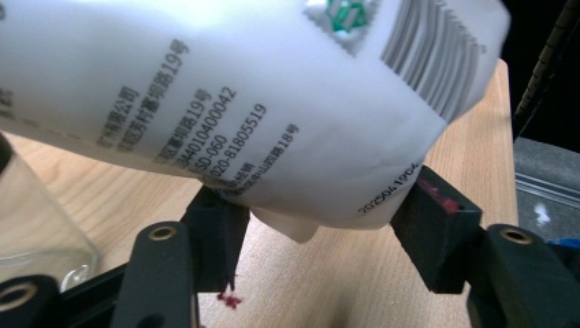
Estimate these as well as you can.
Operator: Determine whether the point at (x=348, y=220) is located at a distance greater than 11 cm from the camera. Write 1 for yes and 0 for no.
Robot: 0
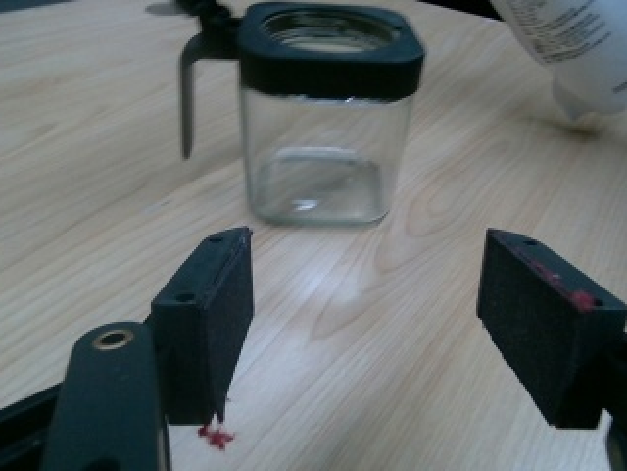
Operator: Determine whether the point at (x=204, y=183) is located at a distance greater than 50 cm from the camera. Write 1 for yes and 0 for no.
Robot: 0
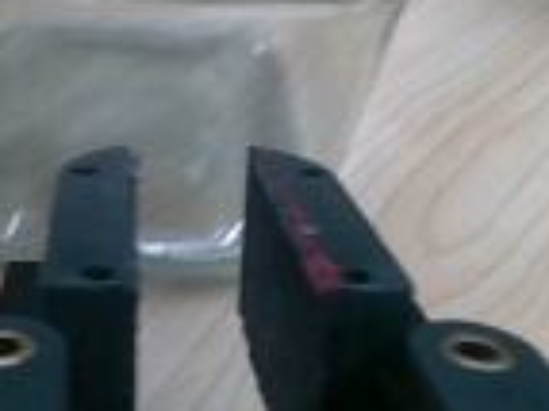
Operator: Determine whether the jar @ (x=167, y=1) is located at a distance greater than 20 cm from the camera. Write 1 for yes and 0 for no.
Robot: 0
